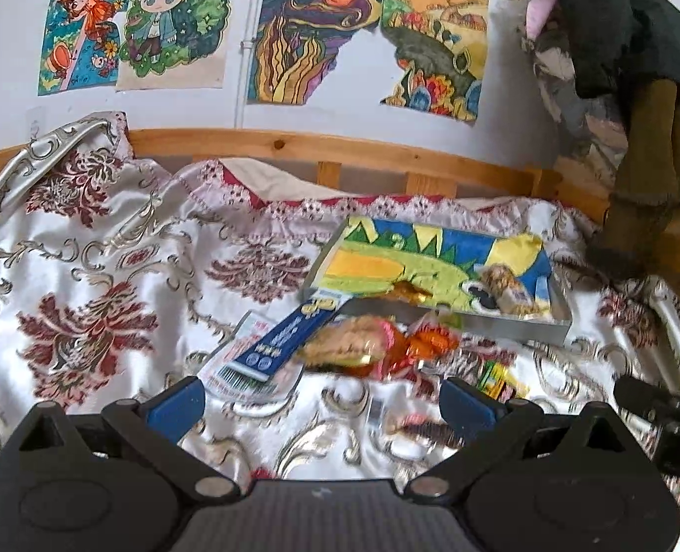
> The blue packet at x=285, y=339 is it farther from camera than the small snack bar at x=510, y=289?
no
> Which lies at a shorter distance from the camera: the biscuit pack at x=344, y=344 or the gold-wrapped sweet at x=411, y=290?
biscuit pack
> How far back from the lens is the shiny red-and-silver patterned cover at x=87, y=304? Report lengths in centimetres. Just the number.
34.3
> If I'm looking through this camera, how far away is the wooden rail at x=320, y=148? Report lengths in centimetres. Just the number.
70.4
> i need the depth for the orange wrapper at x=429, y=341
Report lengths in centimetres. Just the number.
38.1
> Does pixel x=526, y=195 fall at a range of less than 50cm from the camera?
no
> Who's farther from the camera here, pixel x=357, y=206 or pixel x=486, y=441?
pixel x=357, y=206
